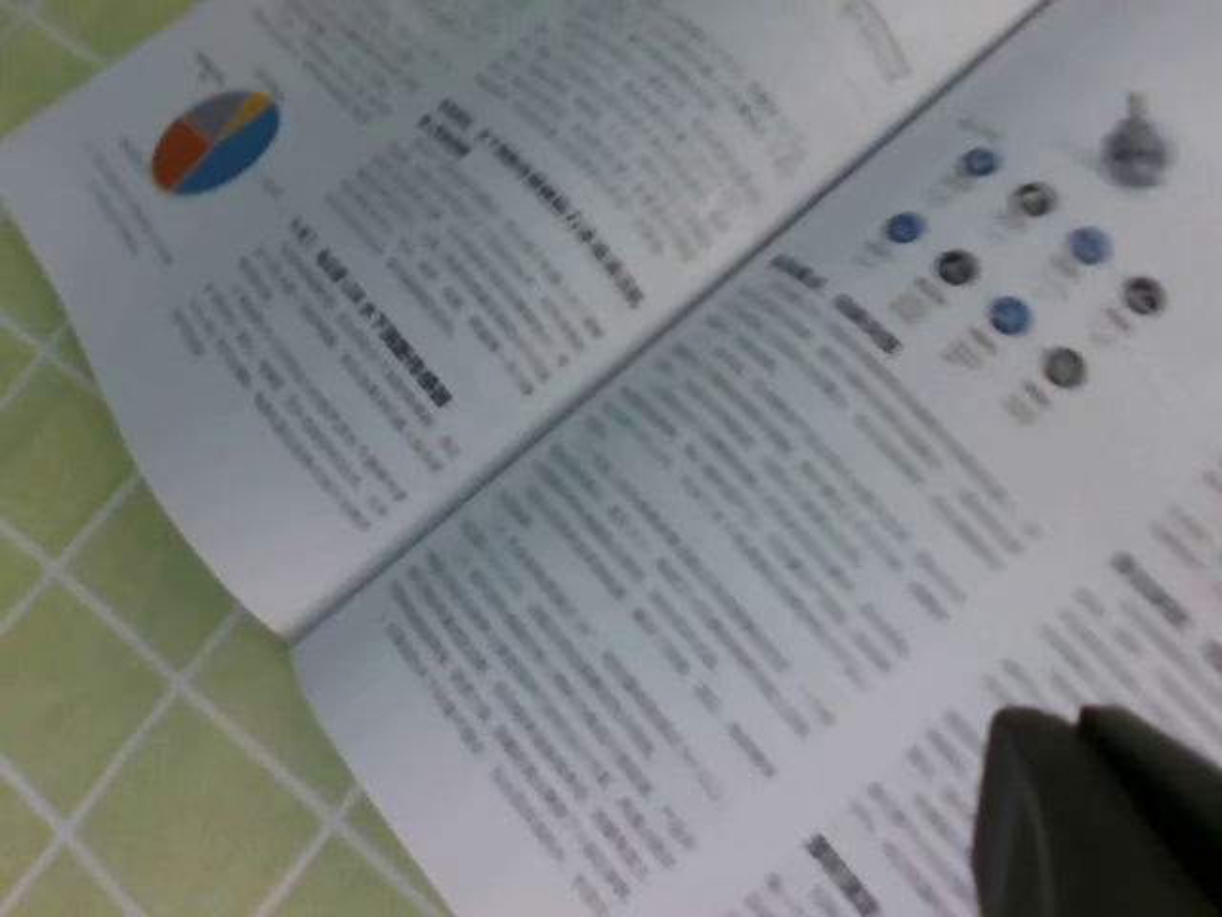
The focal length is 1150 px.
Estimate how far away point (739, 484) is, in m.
0.26
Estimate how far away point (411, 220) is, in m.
0.30
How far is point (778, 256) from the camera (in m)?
0.28
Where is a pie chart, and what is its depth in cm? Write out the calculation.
Position in the image: (226, 132)
Edges: (155, 182), (274, 102)
Span in pixels = √((274 - 155)² + (182 - 102)²) = 143 px
Actual span ≈ 4.0 cm
Distance = focal length × actual span / span in pixels = 1150 × 4.0 / 143 = 32.2 cm
